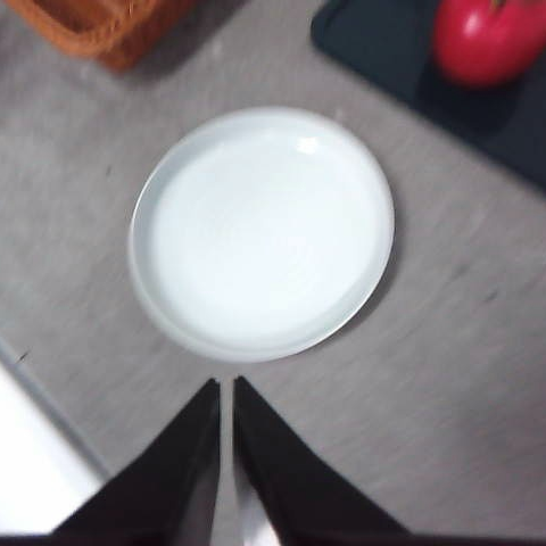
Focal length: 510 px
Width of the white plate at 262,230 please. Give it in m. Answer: 0.19 m
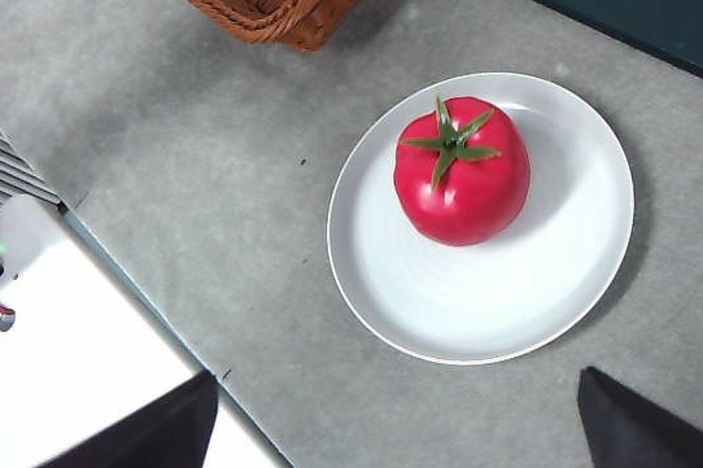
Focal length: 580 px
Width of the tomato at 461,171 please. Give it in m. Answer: 0.07 m
